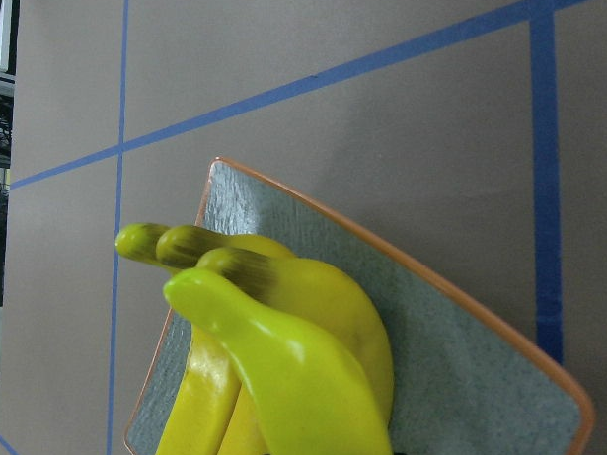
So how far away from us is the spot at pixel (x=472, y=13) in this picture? 22.4 cm
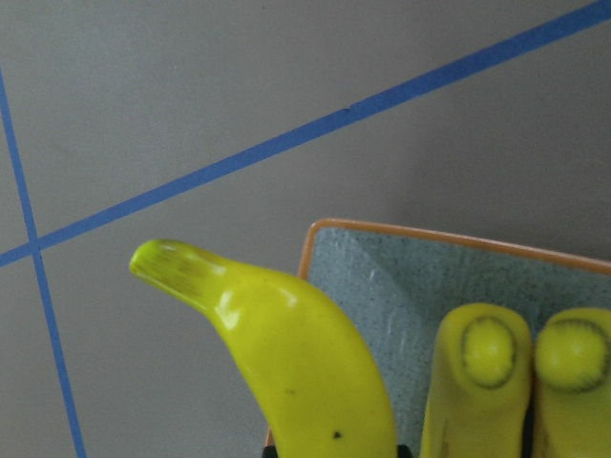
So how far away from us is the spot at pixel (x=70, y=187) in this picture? 33.6 cm
